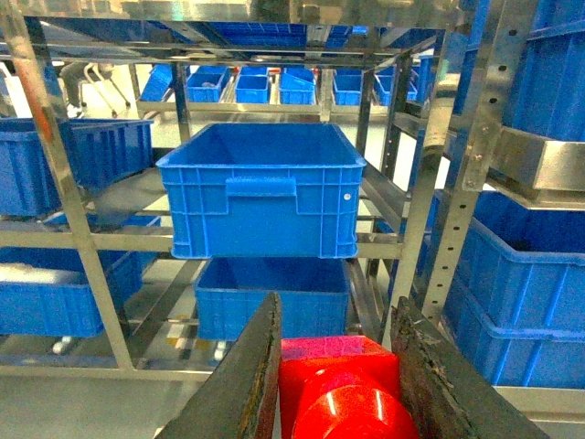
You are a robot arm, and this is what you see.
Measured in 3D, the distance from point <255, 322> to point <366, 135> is 129 cm.
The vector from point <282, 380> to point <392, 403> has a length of 3 cm.
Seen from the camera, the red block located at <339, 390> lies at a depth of 8 cm.
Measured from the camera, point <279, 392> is 9 cm away.
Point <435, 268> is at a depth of 78 cm.
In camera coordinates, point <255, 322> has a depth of 9 cm.
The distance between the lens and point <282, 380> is 9 cm.
